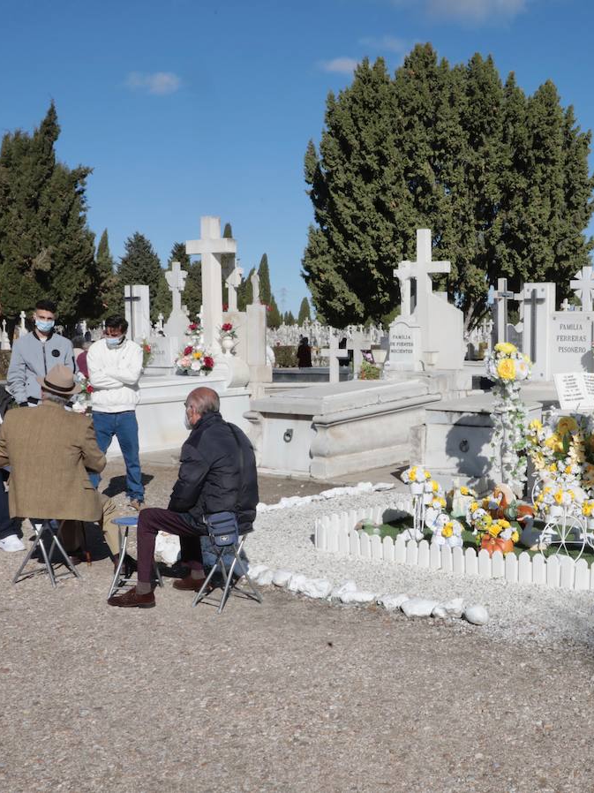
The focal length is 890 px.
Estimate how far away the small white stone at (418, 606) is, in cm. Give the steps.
Edge pixels: (400, 606), (436, 606)
Real size: about 21.0 cm
Size in pixels = 436 - 400 = 36 px
Distance = focal length * real size / size in pixels = 890 * 21.0 / 36 = 519.2 cm
